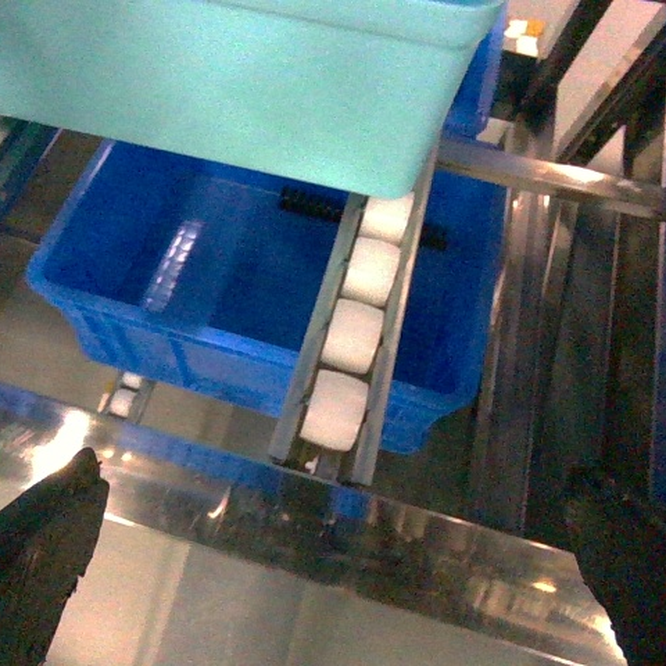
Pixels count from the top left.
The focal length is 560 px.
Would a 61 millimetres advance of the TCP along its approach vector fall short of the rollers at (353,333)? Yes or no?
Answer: Yes.
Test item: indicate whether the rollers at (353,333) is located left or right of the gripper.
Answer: Right.
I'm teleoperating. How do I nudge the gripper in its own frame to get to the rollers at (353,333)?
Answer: Right: 20 millimetres, then down: 48 millimetres, then forward: 135 millimetres.
